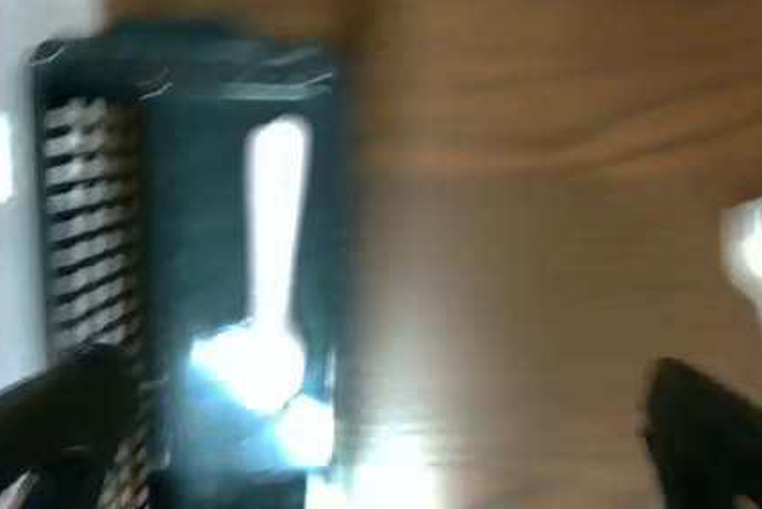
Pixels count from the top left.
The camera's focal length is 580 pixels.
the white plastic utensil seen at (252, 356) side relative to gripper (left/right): left
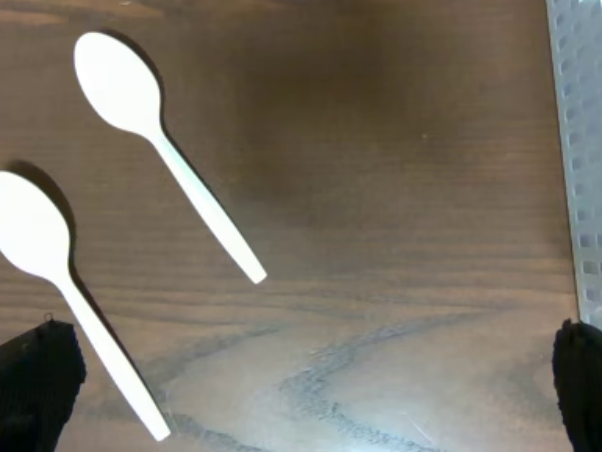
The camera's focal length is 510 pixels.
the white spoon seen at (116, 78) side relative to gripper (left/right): left
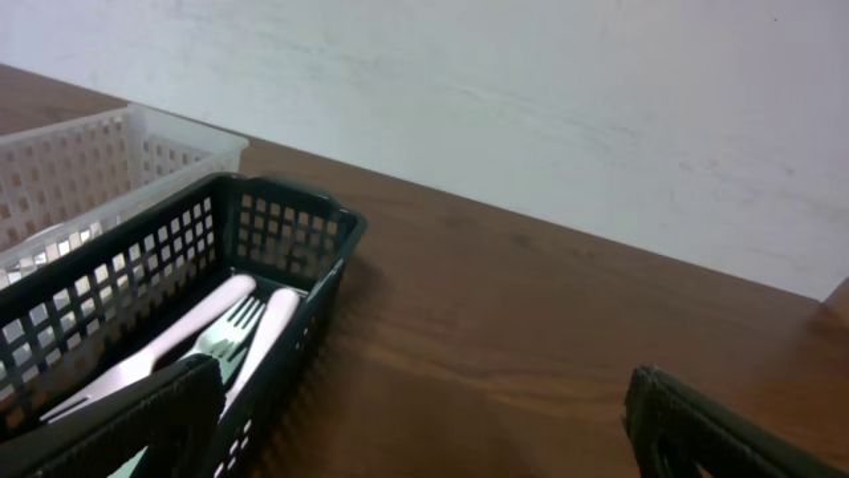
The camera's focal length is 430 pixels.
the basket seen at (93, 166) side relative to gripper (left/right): left
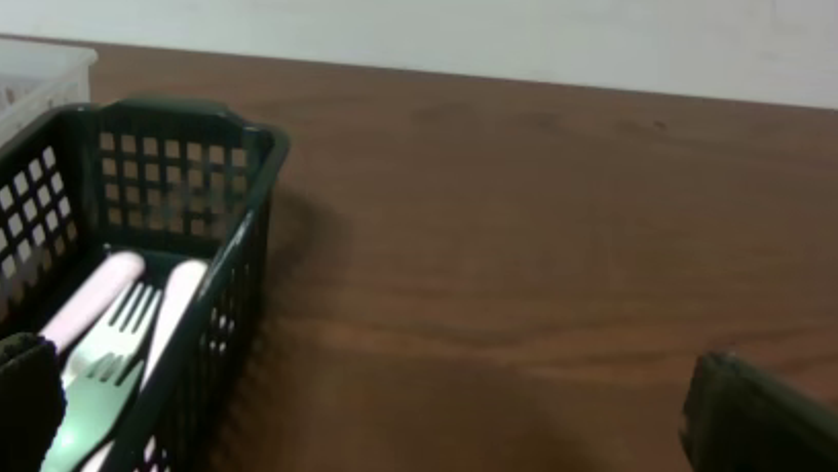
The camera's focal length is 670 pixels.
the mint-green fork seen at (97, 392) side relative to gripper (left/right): left
